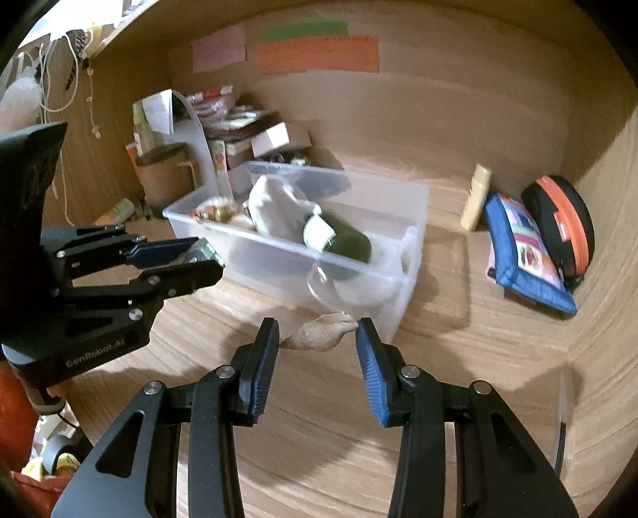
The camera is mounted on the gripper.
Operator: I want the one farther from the camera, the surface at column 196, row 163 or the surface at column 484, row 367.
Robot: The surface at column 196, row 163.
Operator: Depth comparison between the surface at column 156, row 114 and the surface at column 134, row 355: which is farther?
Robot: The surface at column 156, row 114.
Operator: What's the as-the-crow-flies distance from the surface at column 447, row 350 to the surface at column 134, row 355? (Unit: cm)
Robot: 28.3cm.
Operator: how far between the surface at column 463, row 336 and the surface at column 156, row 114
(Unit: cm)
Robot: 48.5cm.
Operator: The surface at column 447, row 350 is less than 11cm from camera, true?
Robot: No.
Operator: Estimate how far from the lens the surface at column 463, row 336 is. (Unit: cm)
Robot: 18.9cm.
Operator: How far back from the lens is the surface at column 190, row 179? (Unit: cm)
Robot: 34.1cm.
